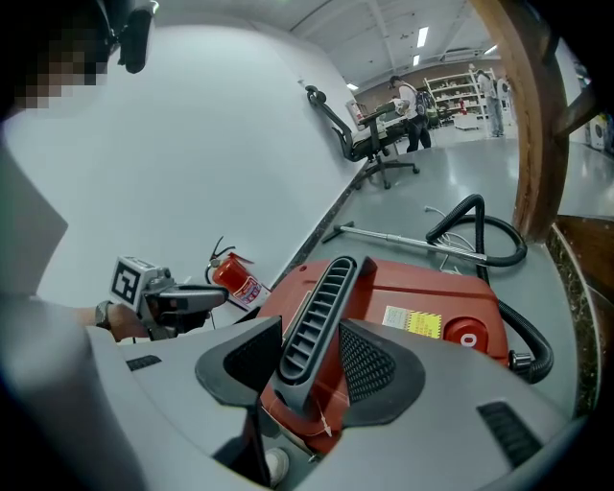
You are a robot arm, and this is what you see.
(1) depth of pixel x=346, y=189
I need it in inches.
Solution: 55.8 inches.
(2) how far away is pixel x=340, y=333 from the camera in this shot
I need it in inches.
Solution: It's roughly 3.8 inches from the lens.
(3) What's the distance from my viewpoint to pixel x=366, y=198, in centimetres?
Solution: About 123.2 centimetres.
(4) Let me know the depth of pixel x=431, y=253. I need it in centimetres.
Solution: About 52.5 centimetres.
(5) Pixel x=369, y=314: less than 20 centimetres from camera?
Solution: yep
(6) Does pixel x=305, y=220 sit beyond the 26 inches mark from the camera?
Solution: yep
